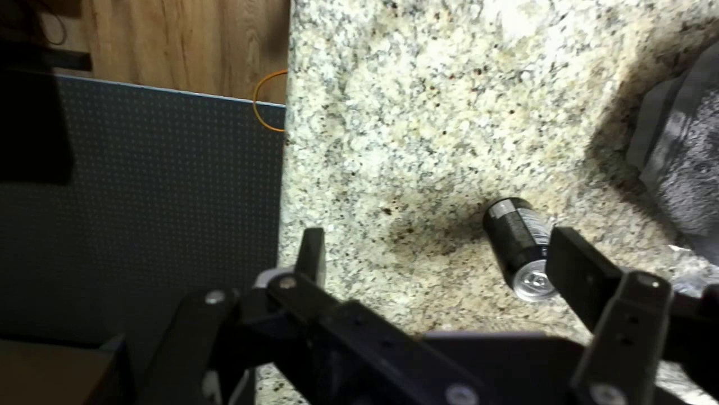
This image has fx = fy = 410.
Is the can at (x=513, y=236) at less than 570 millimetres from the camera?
yes

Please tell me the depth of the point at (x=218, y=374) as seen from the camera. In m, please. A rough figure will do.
0.09 metres

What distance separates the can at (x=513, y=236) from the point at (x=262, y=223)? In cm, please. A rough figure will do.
116 centimetres

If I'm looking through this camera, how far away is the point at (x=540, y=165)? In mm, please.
478 millimetres

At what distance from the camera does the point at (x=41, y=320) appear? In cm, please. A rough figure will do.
173 centimetres

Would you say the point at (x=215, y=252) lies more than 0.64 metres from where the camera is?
yes

